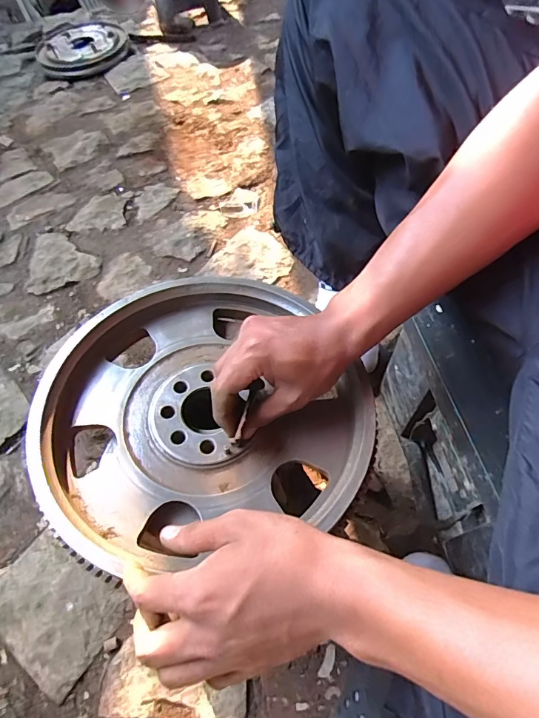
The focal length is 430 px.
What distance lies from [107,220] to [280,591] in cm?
95.0

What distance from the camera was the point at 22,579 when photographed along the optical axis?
22.93 inches

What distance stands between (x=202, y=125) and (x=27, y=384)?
86.0 cm

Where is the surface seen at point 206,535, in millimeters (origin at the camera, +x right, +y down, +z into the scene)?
(-41, 115, 280)

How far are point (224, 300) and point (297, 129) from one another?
8.97 inches

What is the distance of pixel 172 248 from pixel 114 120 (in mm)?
602

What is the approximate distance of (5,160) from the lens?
113.7cm

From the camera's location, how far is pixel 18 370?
2.598ft

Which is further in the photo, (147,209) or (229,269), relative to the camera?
(147,209)

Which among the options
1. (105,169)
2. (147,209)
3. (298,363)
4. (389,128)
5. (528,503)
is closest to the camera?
(528,503)

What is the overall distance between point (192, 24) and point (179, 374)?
165.7 cm

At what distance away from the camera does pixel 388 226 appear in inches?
17.65

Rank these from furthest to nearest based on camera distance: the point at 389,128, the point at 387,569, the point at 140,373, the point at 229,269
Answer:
the point at 229,269 > the point at 140,373 > the point at 389,128 > the point at 387,569

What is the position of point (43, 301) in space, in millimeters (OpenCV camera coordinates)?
(-461, -117, 872)

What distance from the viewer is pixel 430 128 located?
0.371m

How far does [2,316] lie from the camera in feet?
2.823

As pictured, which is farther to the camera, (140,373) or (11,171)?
(11,171)

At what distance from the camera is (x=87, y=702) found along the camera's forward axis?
20.35 inches

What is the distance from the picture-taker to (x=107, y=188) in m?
1.062

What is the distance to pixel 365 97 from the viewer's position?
39.4 cm

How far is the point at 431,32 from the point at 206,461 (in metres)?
0.428

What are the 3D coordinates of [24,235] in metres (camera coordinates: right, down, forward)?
(-0.566, -0.286, 0.987)

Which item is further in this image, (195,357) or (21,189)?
(21,189)
